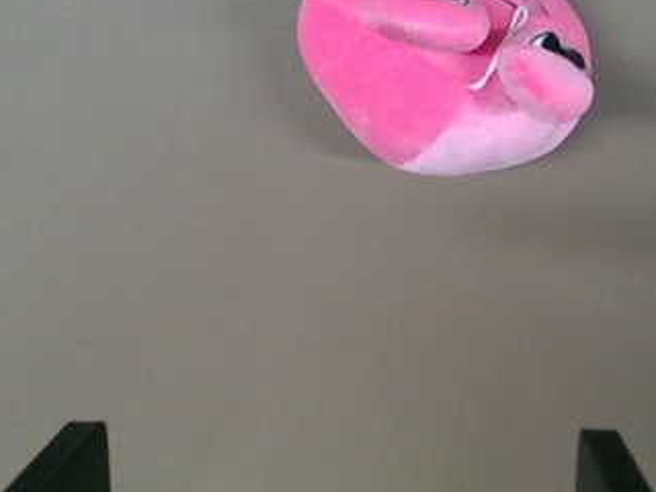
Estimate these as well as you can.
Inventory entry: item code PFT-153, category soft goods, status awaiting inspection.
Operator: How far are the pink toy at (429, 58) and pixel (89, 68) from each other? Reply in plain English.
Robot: 28.3 centimeters or so.
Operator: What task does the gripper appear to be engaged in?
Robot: The open gripper appears to be approaching a soft object, possibly in order to pick it up.
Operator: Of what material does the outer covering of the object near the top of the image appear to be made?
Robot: Soft, plush fabric
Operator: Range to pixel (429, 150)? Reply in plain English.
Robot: Close to 45.4 centimeters.
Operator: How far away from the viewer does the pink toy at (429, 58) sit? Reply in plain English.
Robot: That's 40.8 centimeters.
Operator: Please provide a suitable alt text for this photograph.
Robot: A pink plush toy lies on a plain greyish-brown surface, with two dark gripper fingertips visible at the lower edge.
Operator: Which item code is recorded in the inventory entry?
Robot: PFT-153
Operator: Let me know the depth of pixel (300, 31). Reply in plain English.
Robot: About 49.1 centimeters from the camera.
